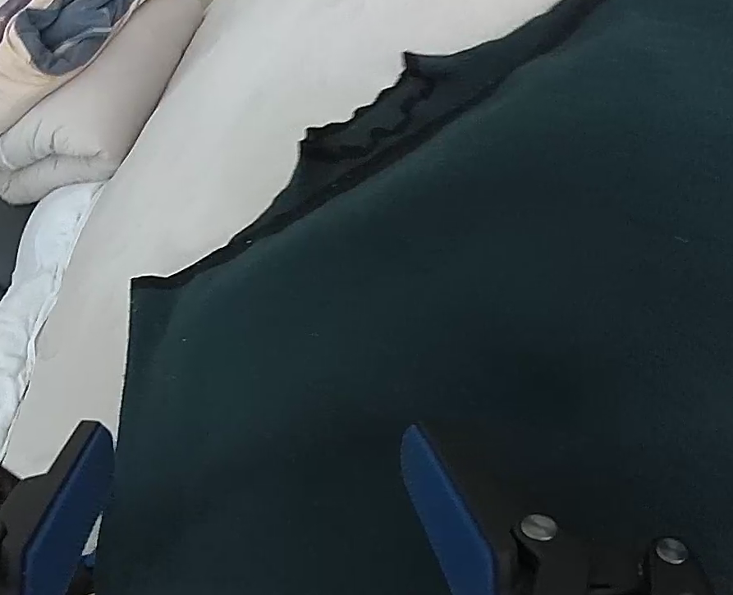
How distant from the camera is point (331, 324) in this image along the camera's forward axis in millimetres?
232

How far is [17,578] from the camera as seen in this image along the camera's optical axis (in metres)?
0.053

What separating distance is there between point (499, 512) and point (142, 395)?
320mm

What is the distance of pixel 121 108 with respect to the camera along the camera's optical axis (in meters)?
1.077

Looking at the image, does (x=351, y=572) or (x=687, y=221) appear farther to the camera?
(x=351, y=572)

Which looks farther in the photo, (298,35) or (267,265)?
(298,35)

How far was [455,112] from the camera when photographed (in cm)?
24.9

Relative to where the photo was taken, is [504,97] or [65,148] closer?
[504,97]

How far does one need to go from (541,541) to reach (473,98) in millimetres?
220

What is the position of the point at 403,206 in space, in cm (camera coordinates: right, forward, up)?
(1.8, 23.1, 4.1)

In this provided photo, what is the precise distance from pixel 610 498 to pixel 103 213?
1060mm

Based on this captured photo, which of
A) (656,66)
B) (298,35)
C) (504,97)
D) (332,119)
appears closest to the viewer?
(656,66)

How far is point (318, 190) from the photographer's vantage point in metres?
0.310

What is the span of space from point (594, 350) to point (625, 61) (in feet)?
0.380

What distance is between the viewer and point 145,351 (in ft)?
1.201

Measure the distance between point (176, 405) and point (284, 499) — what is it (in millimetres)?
131

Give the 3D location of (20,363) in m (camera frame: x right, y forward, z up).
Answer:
(-0.737, 0.901, -0.152)

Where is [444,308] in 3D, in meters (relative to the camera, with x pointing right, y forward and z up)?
(0.030, 0.192, -0.004)

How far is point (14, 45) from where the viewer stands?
2.824ft

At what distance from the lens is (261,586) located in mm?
192

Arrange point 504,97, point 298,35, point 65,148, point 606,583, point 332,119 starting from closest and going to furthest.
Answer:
point 606,583 → point 504,97 → point 332,119 → point 298,35 → point 65,148

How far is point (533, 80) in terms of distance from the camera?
0.204 metres

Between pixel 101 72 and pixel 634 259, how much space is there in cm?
127.4
